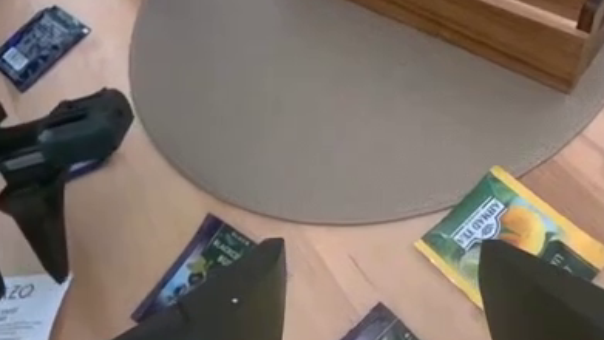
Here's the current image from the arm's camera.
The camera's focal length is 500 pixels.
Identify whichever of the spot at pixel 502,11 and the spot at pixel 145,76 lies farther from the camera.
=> the spot at pixel 145,76
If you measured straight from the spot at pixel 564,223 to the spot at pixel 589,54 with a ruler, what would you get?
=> 10.1 cm
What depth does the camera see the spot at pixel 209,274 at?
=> 29.8 cm
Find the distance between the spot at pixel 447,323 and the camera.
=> 24.9 cm
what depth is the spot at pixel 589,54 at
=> 27.6 cm
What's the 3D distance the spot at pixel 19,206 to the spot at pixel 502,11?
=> 27.9 cm
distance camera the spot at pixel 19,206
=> 27.1 cm
